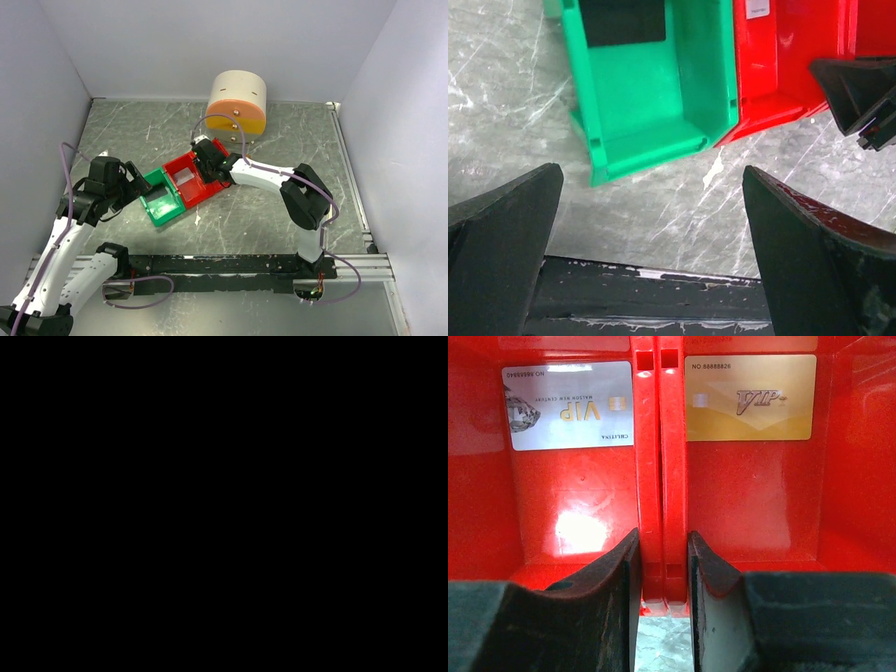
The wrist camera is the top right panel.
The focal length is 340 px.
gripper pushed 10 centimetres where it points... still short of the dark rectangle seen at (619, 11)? yes
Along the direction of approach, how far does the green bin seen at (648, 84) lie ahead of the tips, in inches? ~6.0 inches
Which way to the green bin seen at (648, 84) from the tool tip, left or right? left
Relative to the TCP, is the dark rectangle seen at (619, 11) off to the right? no
